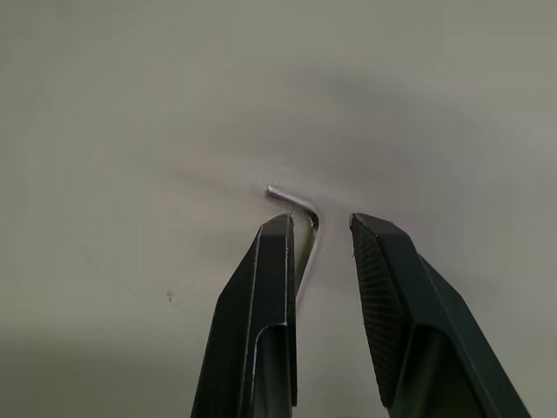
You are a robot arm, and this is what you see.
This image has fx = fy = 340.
Q: The loose hex key at (x=314, y=242) from the surface at (x=317, y=208), distance?
A: 1.6 cm
Q: Let me know the depth of the loose hex key at (x=314, y=242).
A: 14.1 cm
Q: What depth would a depth sensor at the camera report for the surface at (x=147, y=292)?
A: 13.1 cm
